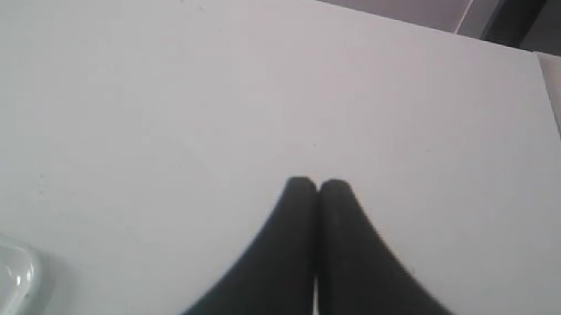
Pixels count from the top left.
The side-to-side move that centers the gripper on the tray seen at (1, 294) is 0.21 m left.
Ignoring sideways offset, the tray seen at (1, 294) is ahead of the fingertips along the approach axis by 0.20 m.
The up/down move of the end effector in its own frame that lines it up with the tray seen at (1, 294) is 0.20 m down.
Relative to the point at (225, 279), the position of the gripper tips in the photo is higher.
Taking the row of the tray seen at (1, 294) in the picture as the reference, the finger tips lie above it.
